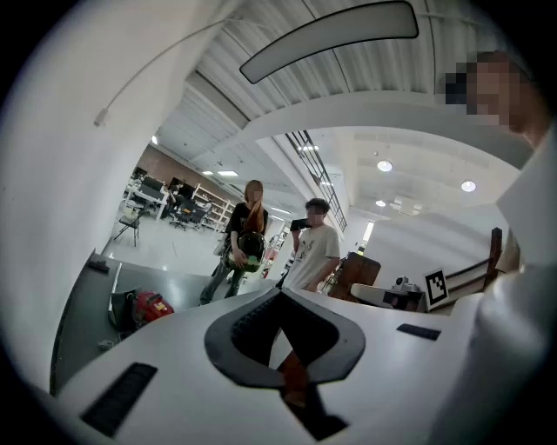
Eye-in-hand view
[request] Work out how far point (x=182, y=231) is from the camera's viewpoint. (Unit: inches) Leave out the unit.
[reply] 169.3
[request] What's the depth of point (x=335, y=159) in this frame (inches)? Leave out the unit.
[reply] 188.5
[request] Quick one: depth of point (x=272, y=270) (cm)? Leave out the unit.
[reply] 363.5
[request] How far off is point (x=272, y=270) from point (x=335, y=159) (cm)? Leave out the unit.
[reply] 480.5
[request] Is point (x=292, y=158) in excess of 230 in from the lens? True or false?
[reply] False
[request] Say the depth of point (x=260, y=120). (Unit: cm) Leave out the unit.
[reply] 157.7
